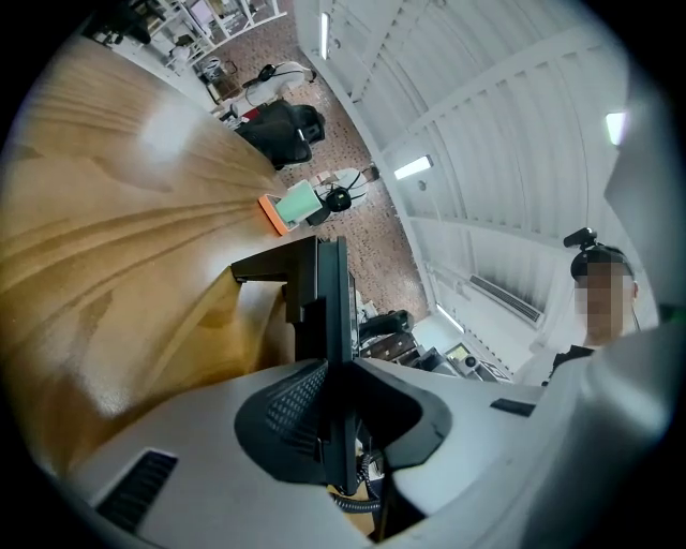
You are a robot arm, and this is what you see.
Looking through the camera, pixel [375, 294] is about 4.04 meters away.
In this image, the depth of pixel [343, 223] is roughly 3.34 meters.
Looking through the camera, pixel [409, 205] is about 3.37 meters away.
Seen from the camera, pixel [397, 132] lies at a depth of 2.27 meters.
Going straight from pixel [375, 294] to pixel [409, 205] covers 2.31 meters.
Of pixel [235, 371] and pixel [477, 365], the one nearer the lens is pixel [235, 371].
